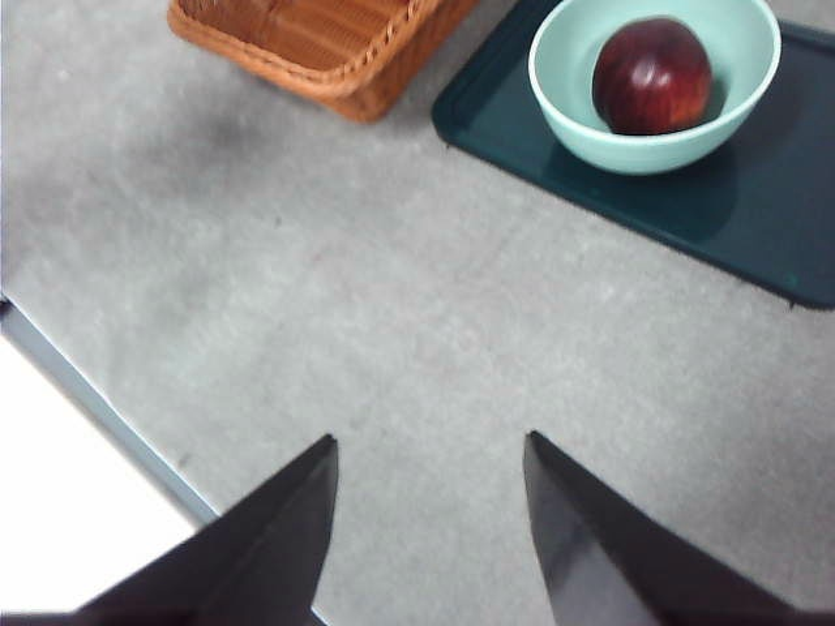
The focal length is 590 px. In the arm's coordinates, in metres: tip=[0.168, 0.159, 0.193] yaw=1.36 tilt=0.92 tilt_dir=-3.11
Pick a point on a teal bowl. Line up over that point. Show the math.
Teal bowl: pixel (564, 120)
Where the gripper would land: (539, 557)
Error right in the image ~ 0.037 m
Error up in the image ~ 0.198 m
Image right, in the arm's axes = (cos(yaw), sin(yaw)) = (cos(1.36), sin(1.36)) = (0.209, 0.978)
Image up, in the arm's axes = (-sin(yaw), cos(yaw)) = (-0.978, 0.209)
Move = error right * image right + error up * image up = 0.037 * (0.209, 0.978) + 0.198 * (-0.978, 0.209) = (-0.186, 0.078) m
New position = tip + move = (0.168, 0.159) + (-0.186, 0.078) = (-0.018, 0.237) m
Distance to move = sqrt((-0.186)**2 + 0.078**2) = 0.202 m
Lined up before the move (within 0.02 m)? 0.202 >= 0.02, so no
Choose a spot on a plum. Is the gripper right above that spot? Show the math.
Plum: pixel (651, 73)
Where the gripper would land: (539, 557)
Error right in the image ~ 0.082 m
Error up in the image ~ 0.217 m
Image right, in the arm's axes = (cos(yaw), sin(yaw)) = (cos(1.36), sin(1.36)) = (0.209, 0.978)
Image up, in the arm's axes = (-sin(yaw), cos(yaw)) = (-0.978, 0.209)
Move = error right * image right + error up * image up = 0.082 * (0.209, 0.978) + 0.217 * (-0.978, 0.209) = (-0.195, 0.126) m
New position = tip + move = (0.168, 0.159) + (-0.195, 0.126) = (-0.027, 0.285) m
Distance to move = sqrt((-0.195)**2 + 0.126**2) = 0.232 m
Lined up (within 0.02 m)? 0.232 >= 0.02, so no
